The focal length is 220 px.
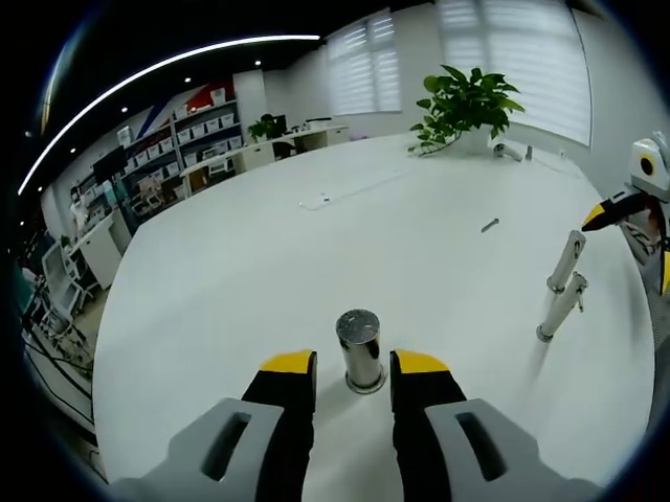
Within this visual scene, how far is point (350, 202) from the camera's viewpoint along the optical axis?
0.368 meters

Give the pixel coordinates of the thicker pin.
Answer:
(565, 263)

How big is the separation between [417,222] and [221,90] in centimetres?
512.3

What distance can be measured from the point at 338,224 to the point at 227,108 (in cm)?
501.7

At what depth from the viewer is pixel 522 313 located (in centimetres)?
14.8

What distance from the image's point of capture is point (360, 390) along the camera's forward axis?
0.124 meters

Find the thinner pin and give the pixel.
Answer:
[560,307]

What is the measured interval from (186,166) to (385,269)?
493.0 centimetres

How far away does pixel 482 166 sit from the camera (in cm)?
53.3

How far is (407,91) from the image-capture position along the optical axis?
220.4cm

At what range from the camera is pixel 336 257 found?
0.809ft

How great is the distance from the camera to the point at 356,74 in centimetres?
259.8

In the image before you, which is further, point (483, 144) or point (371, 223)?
point (483, 144)

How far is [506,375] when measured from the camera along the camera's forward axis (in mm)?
110

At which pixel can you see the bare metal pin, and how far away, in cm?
[358, 350], 9.3 cm

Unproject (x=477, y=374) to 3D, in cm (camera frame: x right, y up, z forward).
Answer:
(8.8, -8.2, 11.8)

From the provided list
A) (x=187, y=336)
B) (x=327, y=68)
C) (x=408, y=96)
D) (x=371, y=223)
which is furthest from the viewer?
(x=327, y=68)

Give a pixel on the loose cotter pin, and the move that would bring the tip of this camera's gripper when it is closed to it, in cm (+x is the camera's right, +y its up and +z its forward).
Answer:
(490, 224), offset (19.6, 10.4, 15.3)

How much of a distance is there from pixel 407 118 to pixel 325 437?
10.231ft

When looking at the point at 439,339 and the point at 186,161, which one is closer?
the point at 439,339

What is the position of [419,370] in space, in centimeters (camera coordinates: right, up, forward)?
(3.0, -5.0, 8.4)
